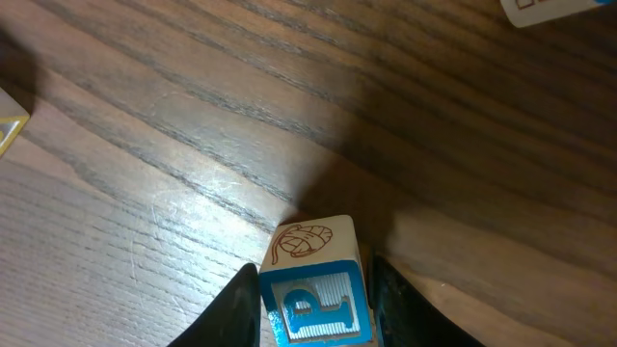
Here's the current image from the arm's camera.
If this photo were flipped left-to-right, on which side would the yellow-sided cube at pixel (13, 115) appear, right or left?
right

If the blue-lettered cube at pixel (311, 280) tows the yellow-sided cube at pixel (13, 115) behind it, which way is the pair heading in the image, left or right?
right

